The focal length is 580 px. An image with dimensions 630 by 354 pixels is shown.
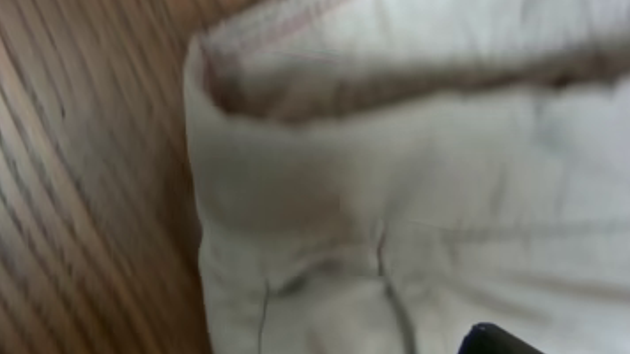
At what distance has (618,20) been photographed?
0.484ft

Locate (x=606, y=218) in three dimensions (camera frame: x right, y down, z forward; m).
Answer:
(0.073, 0.010, 0.160)

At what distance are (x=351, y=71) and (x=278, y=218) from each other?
4.0 cm

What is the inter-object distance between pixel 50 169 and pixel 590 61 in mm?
135

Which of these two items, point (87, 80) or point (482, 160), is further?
point (482, 160)

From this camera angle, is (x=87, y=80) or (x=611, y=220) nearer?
(x=87, y=80)

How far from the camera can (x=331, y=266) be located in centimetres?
15.1

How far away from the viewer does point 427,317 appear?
0.520 feet

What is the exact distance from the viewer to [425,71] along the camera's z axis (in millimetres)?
143

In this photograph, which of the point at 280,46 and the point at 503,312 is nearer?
the point at 280,46

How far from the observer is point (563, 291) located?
16.3cm

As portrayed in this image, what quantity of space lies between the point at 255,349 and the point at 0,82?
94 mm

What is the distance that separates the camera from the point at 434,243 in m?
0.154

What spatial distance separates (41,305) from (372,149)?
9.3cm

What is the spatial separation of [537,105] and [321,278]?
69 millimetres

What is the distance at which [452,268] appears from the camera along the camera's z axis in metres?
0.156

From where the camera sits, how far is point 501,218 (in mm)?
155

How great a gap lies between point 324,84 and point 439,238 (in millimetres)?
50

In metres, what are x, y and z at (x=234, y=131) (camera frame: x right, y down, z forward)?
(-0.020, -0.011, 0.139)

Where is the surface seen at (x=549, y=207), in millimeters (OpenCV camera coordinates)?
(58, 8, 156)

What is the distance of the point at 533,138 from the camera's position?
0.497ft
